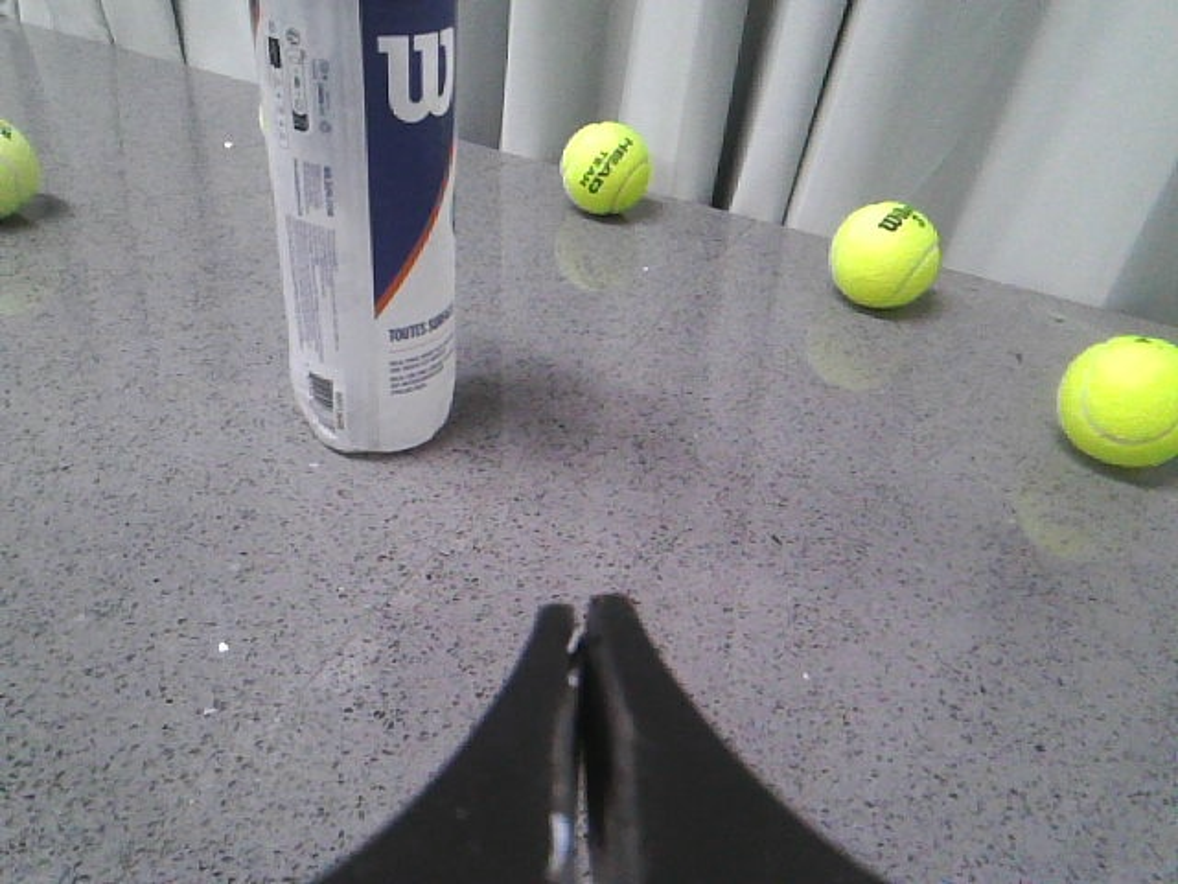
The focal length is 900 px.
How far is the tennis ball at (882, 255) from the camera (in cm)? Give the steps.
True size ≈ 6.5 cm
Edges: (831, 255), (939, 255)
Size in the image = 939 − 831 = 108 px
Depth = focal length × true size ÷ size in the image = 900 × 6.5 ÷ 108 = 54.2 cm
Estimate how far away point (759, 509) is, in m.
0.417
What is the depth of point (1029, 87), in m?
0.617
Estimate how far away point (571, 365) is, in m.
0.503
